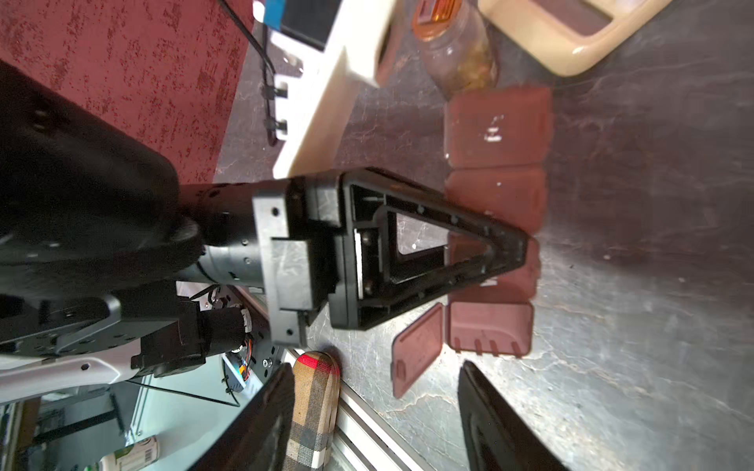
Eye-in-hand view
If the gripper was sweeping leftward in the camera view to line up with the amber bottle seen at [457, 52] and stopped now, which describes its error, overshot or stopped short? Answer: overshot
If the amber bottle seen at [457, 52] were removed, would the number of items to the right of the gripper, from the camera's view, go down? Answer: yes
